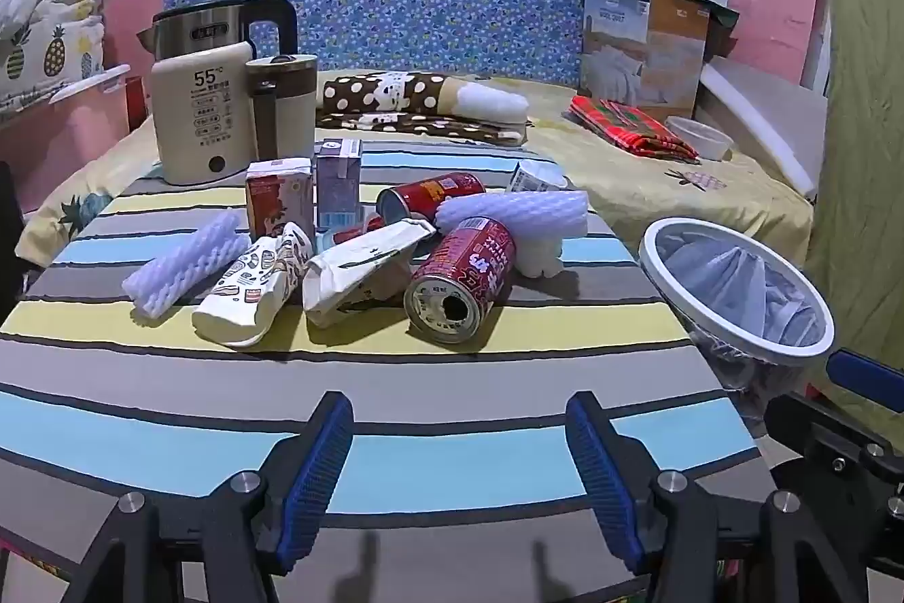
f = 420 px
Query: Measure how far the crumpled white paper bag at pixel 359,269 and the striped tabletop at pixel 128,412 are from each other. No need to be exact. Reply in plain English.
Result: Straight-line distance, the crumpled white paper bag to the striped tabletop: 0.17m.
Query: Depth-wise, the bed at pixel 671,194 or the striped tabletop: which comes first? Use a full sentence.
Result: In the depth comparison of the bed and the striped tabletop, the closer one is the striped tabletop.
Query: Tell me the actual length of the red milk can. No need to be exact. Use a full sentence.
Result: The physical length of the red milk can comes to roughly 0.09m.
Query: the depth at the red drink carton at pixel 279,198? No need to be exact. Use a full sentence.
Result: The camera sees the red drink carton at pixel 279,198 at a depth of 0.29m.
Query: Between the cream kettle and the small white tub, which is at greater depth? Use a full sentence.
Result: Seen from the camera, of the cream kettle and the small white tub the further one is the cream kettle.
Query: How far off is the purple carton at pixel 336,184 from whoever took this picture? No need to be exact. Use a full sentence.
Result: Relative to the camera, the purple carton at pixel 336,184 sits at a depth of 0.33m.
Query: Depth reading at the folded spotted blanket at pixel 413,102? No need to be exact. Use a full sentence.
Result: The image puts the folded spotted blanket at a depth of 0.83m.
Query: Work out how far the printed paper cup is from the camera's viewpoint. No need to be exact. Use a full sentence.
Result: In camera coordinates, the printed paper cup has a depth of 0.23m.
